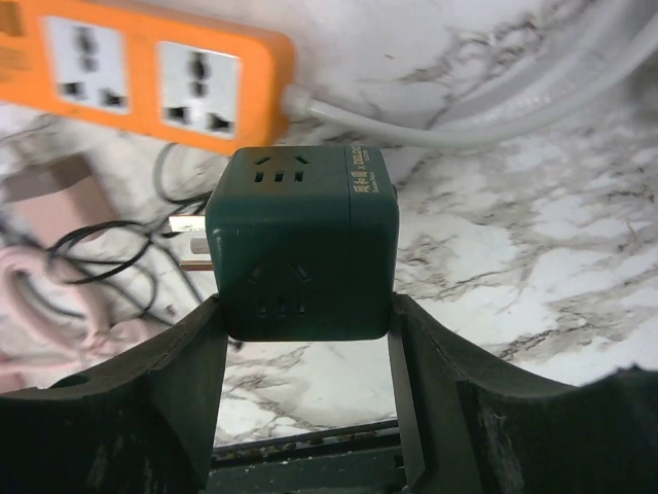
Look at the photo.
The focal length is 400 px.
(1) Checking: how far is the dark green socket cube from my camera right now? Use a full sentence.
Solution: The camera sees the dark green socket cube at a depth of 4.5 inches.
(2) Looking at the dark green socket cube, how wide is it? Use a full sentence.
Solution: To grasp the dark green socket cube, the gripper must open about 2.2 inches.
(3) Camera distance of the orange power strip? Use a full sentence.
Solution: The orange power strip has a depth from the camera of 6.4 inches.
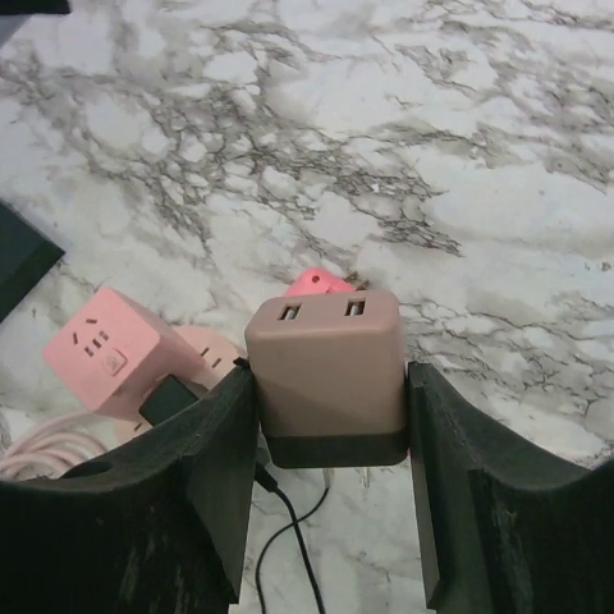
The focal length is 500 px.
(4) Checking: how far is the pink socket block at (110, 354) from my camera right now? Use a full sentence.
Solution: The camera sees the pink socket block at (110, 354) at a depth of 11.6 inches.
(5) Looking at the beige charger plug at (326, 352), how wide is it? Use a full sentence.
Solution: To grasp the beige charger plug at (326, 352), the gripper must open about 1.5 inches.
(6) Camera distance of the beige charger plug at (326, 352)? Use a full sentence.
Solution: The beige charger plug at (326, 352) has a depth from the camera of 4.9 inches.
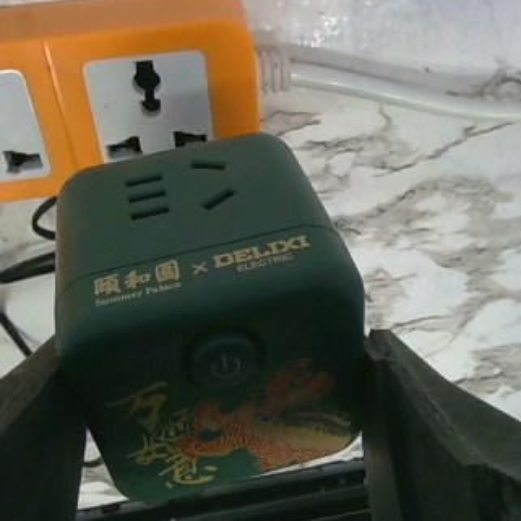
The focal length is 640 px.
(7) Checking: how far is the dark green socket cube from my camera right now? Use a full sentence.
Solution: The camera sees the dark green socket cube at a depth of 4.3 inches.
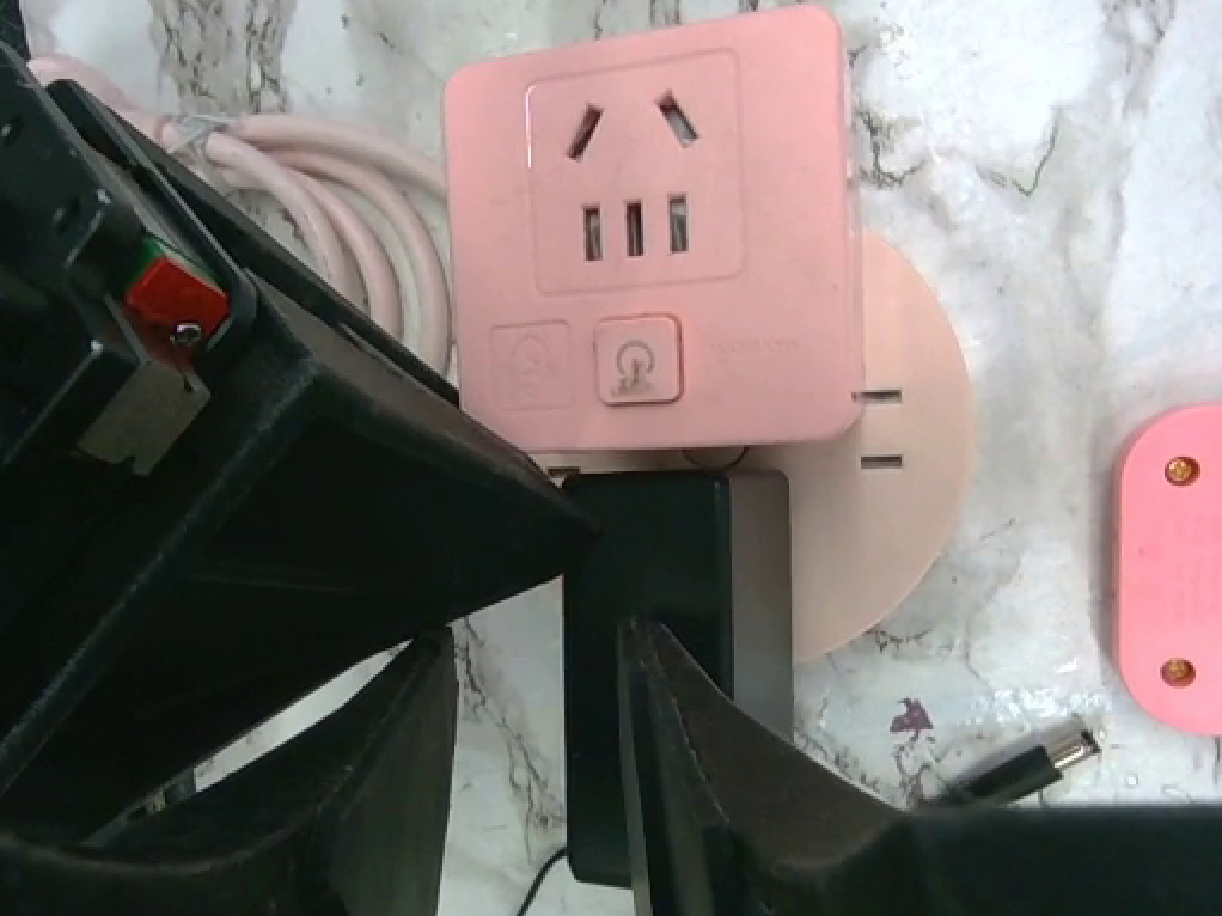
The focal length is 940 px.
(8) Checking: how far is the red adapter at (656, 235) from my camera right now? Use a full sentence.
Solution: The camera sees the red adapter at (656, 235) at a depth of 5.2 inches.
